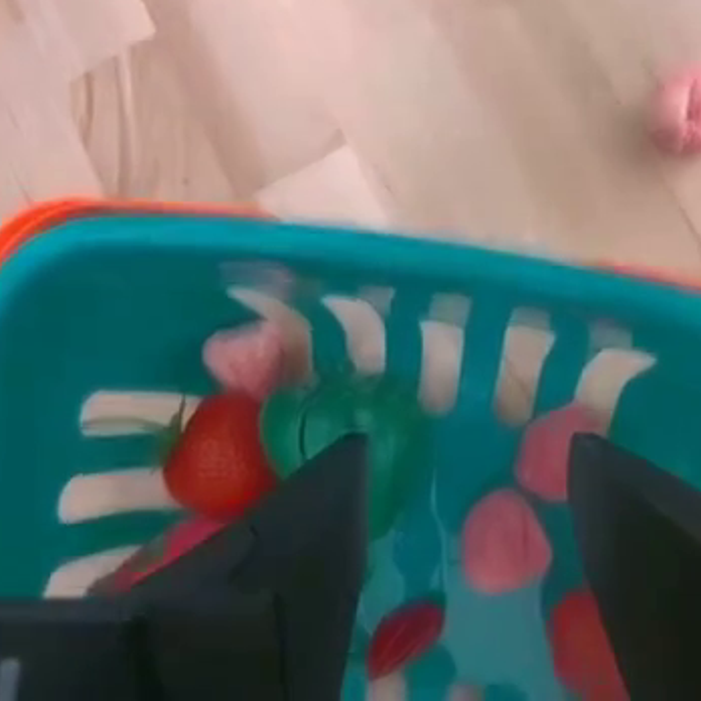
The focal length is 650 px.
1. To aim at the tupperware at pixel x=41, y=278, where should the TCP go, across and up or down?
Left: 10.0 cm and up: 1.6 cm
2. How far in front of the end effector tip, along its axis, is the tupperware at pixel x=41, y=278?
Approximately 5.3 cm
